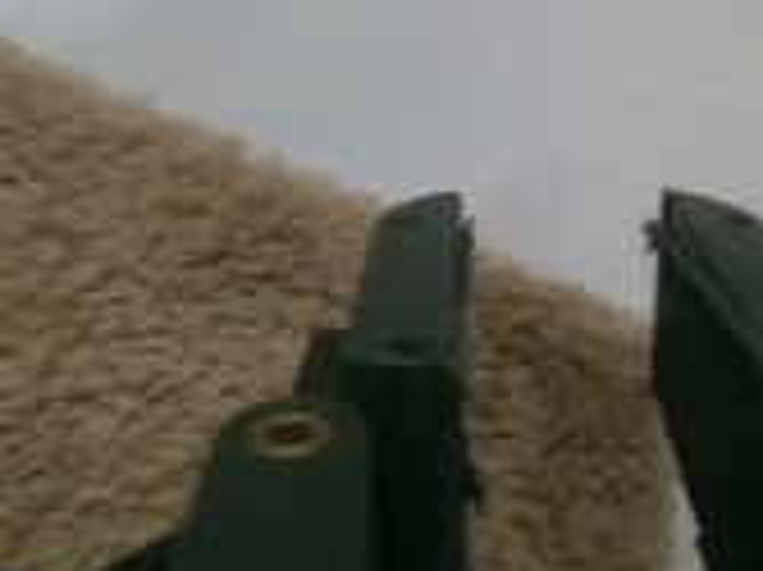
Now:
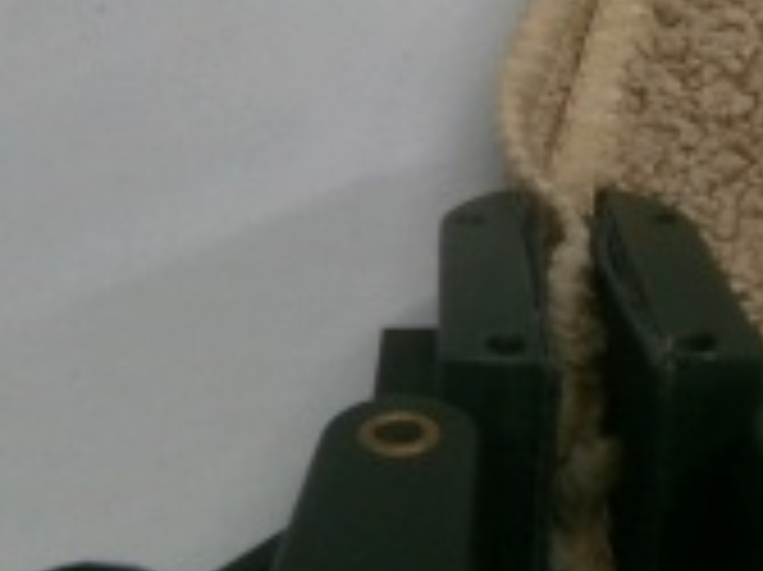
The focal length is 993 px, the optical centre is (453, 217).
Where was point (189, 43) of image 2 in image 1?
out of view
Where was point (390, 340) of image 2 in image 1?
on the gripper
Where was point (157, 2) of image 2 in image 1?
out of view
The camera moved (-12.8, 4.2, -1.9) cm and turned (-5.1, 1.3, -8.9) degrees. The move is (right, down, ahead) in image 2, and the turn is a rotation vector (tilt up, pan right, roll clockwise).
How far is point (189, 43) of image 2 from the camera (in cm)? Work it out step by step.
In image 1: out of view, so can't triangulate
Depth ≈ 12.2 cm
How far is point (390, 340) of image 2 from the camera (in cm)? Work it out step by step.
In image 1: it moves with the camera, so can't triangulate
Depth ≈ 8.6 cm
